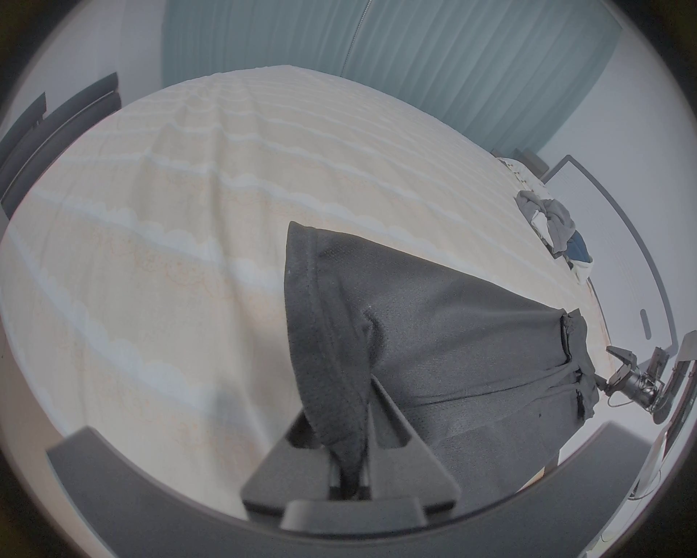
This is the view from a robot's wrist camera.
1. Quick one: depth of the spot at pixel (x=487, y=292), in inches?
7.1 inches
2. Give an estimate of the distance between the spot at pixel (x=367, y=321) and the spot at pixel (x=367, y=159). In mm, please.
202 millimetres
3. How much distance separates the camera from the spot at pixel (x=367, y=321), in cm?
12.4 centimetres
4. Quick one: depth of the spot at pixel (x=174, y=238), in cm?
9.4 centimetres
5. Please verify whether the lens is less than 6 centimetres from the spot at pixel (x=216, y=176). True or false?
false
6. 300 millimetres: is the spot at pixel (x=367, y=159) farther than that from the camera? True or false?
false
